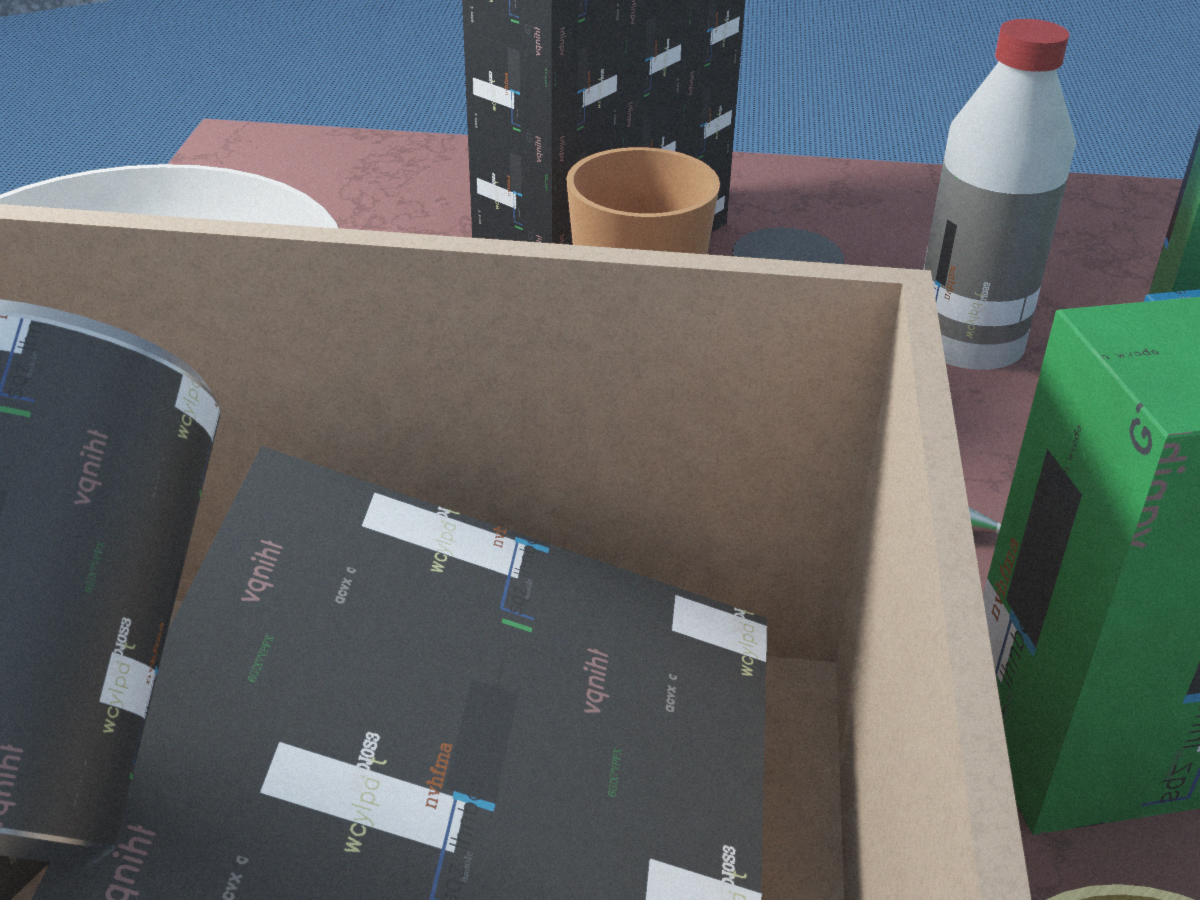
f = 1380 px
Depth estimate for point (775, 866), please.
The camera is 0.452 m from point (775, 866).

What's the depth to the bottle at pixel (1001, 199)?
Around 0.636 m.

Which is at a greater distance from the camera, point (960, 285) or point (275, 135)?
I think point (275, 135).

am i right that point (193, 890) is further from camera than point (1137, 672)
Write 1 for yes and 0 for no.
0

From the camera, how far is point (270, 394)?
0.478 m, roughly.

camera to point (920, 251) distance pls
Somewhere near 0.788 m.

Judging from the image, how far is point (960, 285) from the bottle at pixel (1001, 199)?
About 0.050 m apart.

